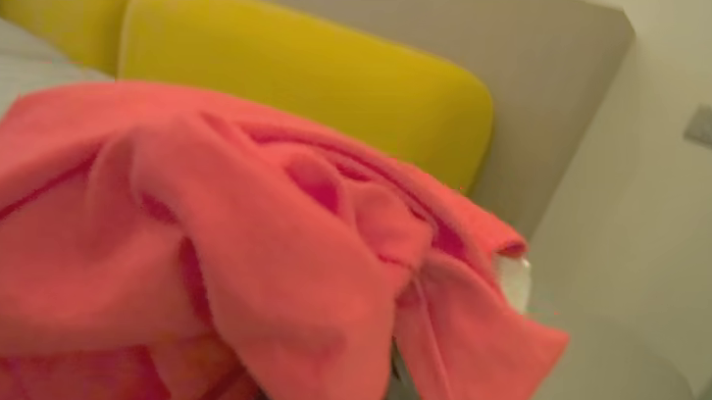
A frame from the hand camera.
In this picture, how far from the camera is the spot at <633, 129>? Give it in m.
It's roughly 1.138 metres from the lens.
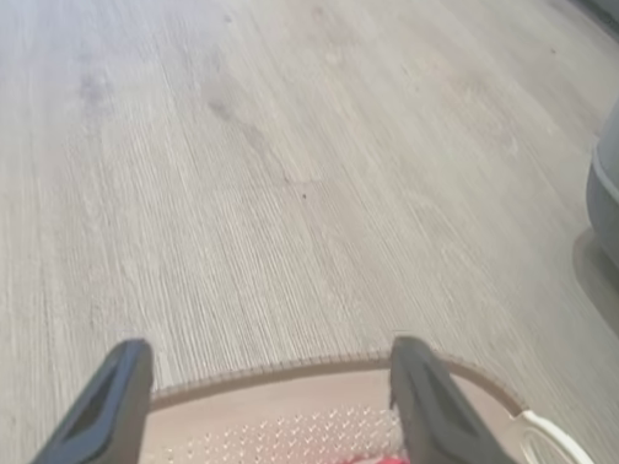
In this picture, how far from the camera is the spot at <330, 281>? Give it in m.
It's roughly 0.650 metres from the lens.
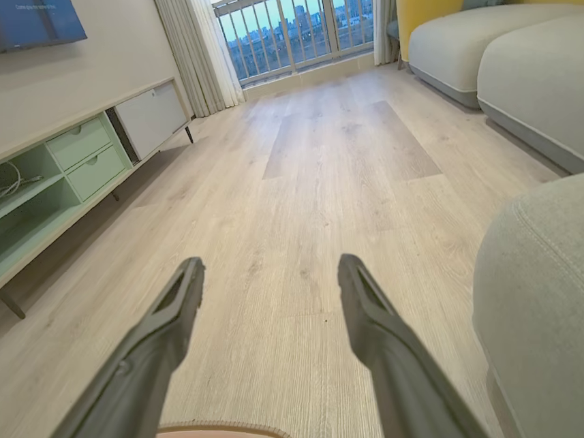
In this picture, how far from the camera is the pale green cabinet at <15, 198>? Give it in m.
It's roughly 1.217 metres from the lens.
